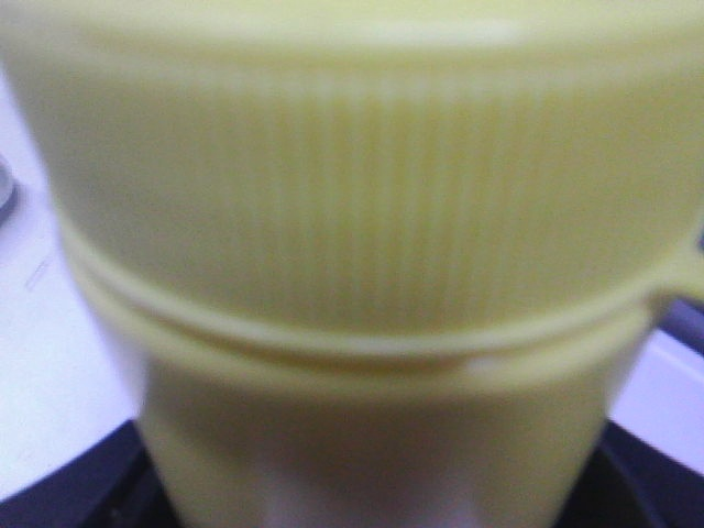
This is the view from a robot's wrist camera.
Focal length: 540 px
Operator: Which of the spot at pixel [425, 424] or the spot at pixel [113, 187] is the shorter distance from the camera?
Robot: the spot at pixel [425, 424]
Operator: Which has the larger distance to the camera, the spot at pixel [458, 213] or the spot at pixel [389, 223]?
Robot: the spot at pixel [389, 223]
Operator: the depth at the spot at pixel [380, 323]? (Unit: inches)
Robot: 3.5 in
Operator: What's the z-distance of the spot at pixel [581, 230] from the camera? (Unit: inches)
Robot: 3.7 in
Operator: Looking at this photo, what's the depth of the spot at pixel [261, 28]? (Unit: inches)
Robot: 3.5 in
